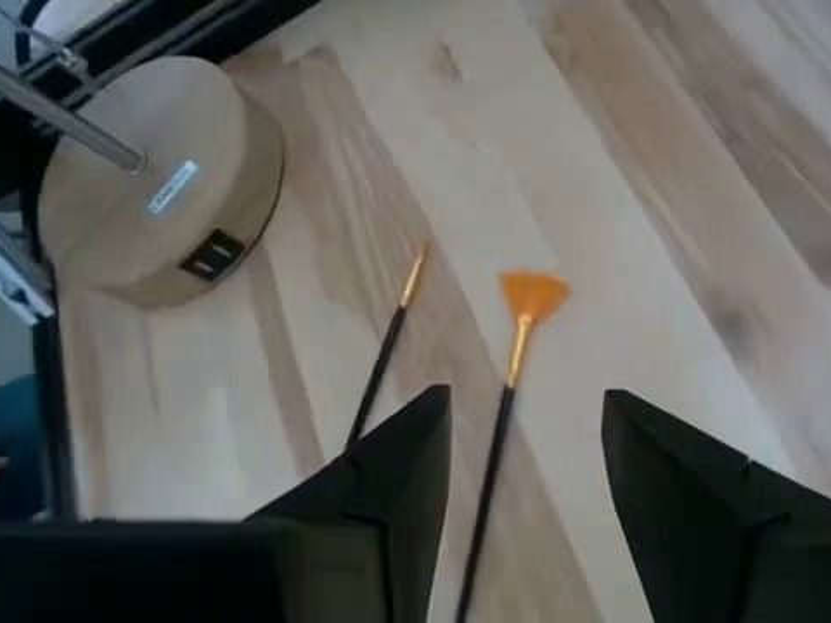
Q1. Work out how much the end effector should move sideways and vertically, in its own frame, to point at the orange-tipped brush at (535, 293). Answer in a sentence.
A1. Go 1.5cm right and 2.3cm down.

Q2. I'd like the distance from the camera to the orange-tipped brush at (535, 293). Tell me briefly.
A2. Somewhere near 25.0cm.

